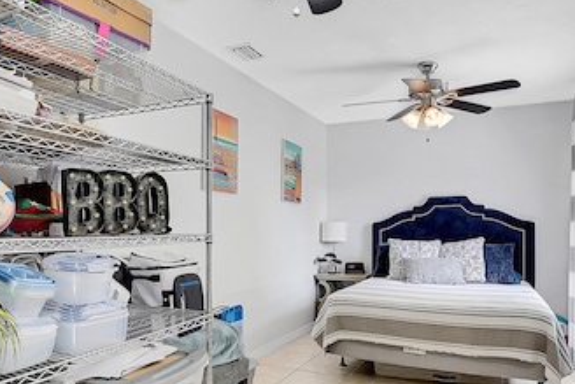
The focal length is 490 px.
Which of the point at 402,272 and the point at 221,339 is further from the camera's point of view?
the point at 402,272

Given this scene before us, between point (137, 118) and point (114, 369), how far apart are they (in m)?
1.52

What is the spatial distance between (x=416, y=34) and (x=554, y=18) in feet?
2.58

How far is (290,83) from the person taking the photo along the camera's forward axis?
4309 mm

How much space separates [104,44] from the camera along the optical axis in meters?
1.61

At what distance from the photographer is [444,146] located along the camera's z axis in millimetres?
5513

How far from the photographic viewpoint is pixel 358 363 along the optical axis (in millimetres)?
3981

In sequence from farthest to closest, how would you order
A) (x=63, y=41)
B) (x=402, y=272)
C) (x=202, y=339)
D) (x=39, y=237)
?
(x=402, y=272) > (x=202, y=339) > (x=63, y=41) > (x=39, y=237)

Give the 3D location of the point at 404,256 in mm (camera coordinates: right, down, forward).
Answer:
(1142, 665, 4994)

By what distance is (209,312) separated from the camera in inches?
76.4

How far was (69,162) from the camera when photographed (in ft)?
6.39

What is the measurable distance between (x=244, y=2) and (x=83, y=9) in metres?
1.14

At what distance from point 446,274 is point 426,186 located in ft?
4.19

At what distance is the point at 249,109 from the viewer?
4060 millimetres

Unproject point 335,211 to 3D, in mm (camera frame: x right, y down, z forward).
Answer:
(545, 246, 5867)

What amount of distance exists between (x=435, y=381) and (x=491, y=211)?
7.51ft

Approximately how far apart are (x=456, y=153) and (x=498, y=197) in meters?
0.62

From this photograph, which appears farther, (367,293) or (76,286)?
(367,293)

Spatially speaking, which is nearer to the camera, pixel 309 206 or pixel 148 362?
pixel 148 362

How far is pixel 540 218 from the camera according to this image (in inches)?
203

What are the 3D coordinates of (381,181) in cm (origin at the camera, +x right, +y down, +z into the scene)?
(104, -10, 571)

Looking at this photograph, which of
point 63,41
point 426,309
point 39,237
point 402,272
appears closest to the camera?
point 39,237

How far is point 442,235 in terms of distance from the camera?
210 inches
